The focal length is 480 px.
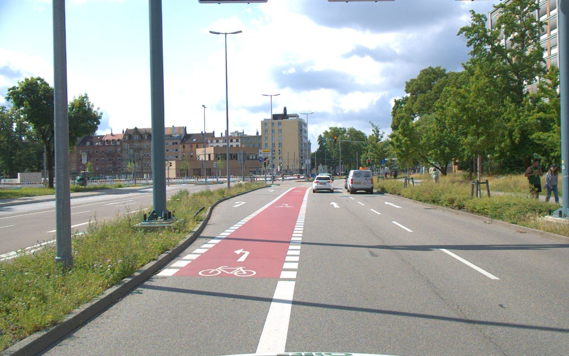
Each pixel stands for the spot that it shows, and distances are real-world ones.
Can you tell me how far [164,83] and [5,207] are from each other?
22.4 meters

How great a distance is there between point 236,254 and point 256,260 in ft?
2.35

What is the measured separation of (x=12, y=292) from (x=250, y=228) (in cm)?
833

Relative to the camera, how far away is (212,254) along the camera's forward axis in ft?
30.0

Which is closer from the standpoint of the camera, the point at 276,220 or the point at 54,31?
the point at 54,31

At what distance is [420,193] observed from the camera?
26014 millimetres

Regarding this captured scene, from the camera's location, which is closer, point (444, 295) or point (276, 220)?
point (444, 295)

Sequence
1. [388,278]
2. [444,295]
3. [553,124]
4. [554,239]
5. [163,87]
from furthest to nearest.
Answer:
[553,124] > [163,87] > [554,239] > [388,278] > [444,295]

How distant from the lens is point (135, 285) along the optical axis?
642 centimetres

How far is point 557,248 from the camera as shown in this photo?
9.75m

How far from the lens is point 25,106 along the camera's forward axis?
4805 cm

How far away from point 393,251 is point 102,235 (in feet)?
19.8

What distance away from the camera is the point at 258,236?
11736mm

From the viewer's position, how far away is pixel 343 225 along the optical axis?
14.4m

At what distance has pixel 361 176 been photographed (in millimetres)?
38242

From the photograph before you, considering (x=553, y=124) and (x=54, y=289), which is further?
(x=553, y=124)

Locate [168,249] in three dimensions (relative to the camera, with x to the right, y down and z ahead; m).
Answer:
(-2.24, 1.32, 8.89)

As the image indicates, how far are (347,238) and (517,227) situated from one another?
17.7 feet

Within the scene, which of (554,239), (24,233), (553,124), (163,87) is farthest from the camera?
(553,124)

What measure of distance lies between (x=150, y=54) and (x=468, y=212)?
41.3 ft

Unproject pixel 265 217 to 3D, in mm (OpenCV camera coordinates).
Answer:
(-840, 1440, 17120)

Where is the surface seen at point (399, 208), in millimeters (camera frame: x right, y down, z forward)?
(4943, 1440, 21464)

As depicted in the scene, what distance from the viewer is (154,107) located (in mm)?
12075
